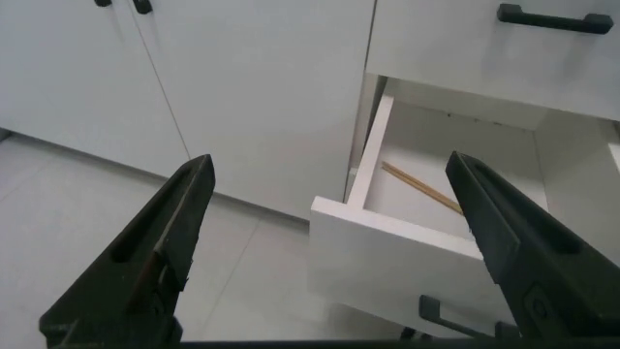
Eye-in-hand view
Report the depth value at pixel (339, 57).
17.0 in
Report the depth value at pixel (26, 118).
34.2 in
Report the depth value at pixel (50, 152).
40.5 in
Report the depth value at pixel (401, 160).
22.1 in
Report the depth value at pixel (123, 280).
2.8 in
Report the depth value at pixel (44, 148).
40.9 in
